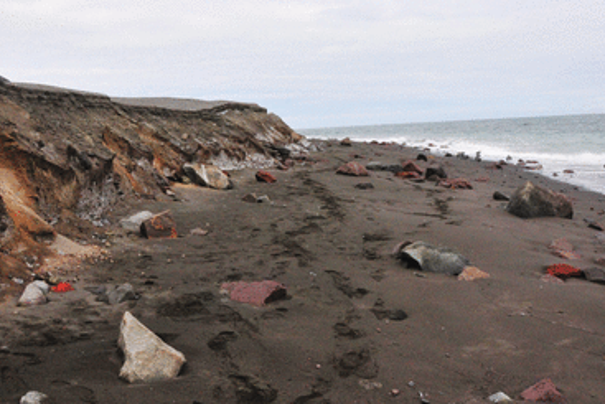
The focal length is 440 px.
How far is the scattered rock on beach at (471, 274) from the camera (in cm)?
426.0
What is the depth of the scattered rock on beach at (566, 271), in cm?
434.0
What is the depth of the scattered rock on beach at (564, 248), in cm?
547.7
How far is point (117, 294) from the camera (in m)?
3.36
